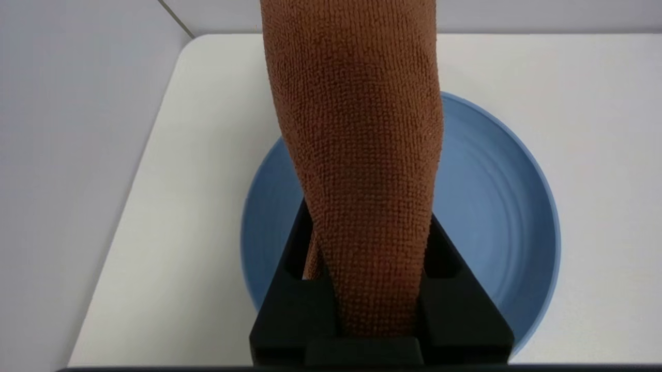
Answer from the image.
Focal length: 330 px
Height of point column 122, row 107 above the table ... 34 mm
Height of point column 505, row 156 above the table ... 17 mm
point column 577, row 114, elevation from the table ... 0 mm
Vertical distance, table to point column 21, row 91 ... 105 mm
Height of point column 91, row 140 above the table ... 47 mm
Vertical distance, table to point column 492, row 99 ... 0 mm
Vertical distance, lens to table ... 244 mm
